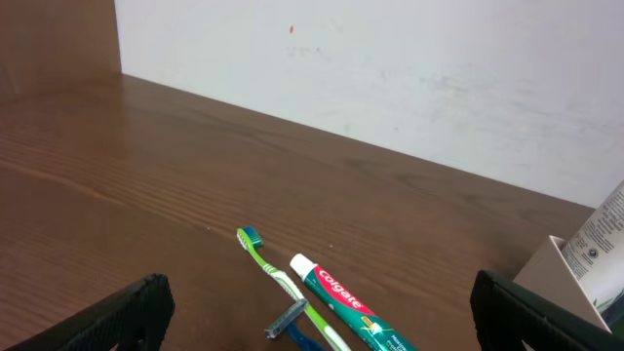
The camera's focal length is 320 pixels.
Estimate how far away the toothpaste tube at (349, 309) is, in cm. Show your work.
Actual size ≈ 2.1 cm
Edges: (342, 318), (358, 300)
Size in the image = sqrt((358 - 342)^2 + (318 - 300)^2) = 24 px
Depth = focal length * actual size / size in the image = 320 * 2.1 / 24 = 28.0 cm
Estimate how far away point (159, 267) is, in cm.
28.9
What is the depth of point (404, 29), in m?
0.515
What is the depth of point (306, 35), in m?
0.554
